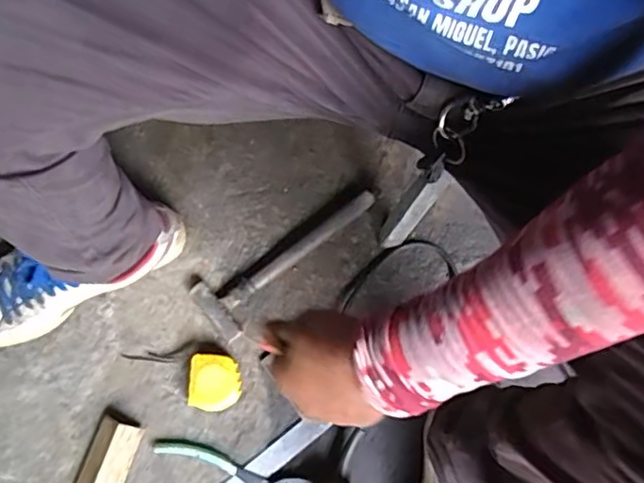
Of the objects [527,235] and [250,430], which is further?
[250,430]

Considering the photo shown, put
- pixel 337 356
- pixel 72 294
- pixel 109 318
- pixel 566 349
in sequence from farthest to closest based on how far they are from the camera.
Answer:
pixel 109 318
pixel 72 294
pixel 337 356
pixel 566 349

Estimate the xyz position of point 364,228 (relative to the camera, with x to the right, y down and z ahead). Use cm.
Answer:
(5.6, -1.7, 77.7)

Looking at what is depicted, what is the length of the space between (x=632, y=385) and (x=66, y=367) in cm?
64.2

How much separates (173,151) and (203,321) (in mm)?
230

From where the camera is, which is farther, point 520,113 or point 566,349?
point 520,113

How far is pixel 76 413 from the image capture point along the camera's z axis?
2.369ft

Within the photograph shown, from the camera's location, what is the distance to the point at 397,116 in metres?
0.436

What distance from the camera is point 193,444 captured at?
2.324 feet

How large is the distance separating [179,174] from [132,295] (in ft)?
0.557

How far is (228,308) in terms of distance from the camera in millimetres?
731

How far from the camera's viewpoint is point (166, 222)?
2.257 ft

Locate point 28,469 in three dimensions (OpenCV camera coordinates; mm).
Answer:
(-354, 275, 710)

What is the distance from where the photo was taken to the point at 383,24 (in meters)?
0.351

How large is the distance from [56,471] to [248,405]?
0.243 m

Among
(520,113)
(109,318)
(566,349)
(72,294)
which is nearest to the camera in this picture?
(566,349)

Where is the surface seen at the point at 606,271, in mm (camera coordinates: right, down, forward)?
(124, 13, 256)

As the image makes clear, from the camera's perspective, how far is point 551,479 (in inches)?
16.89

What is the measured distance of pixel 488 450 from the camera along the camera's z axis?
0.529 metres

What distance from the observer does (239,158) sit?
2.579ft

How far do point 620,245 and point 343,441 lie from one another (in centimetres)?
53.0

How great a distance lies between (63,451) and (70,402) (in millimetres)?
58

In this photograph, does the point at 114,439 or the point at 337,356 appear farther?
the point at 114,439
